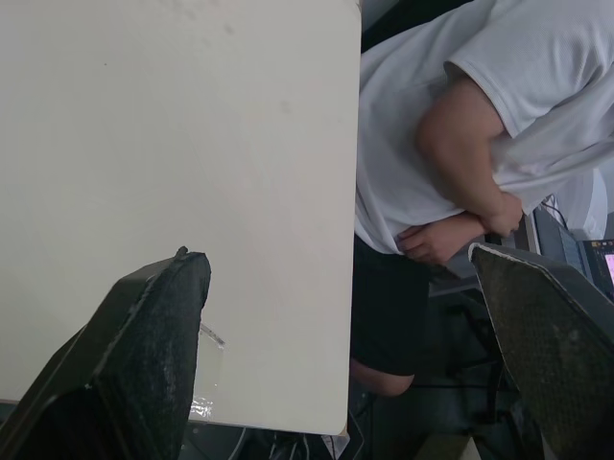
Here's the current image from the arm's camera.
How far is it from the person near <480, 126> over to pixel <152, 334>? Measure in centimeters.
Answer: I'd say 57.7 centimeters.
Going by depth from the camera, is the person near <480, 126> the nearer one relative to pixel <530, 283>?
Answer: no
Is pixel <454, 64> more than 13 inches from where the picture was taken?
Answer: yes
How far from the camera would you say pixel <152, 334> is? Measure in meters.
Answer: That's 0.067 meters.
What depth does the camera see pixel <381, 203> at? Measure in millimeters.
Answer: 702 millimeters.
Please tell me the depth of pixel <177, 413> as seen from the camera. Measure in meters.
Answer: Looks like 0.077 meters.
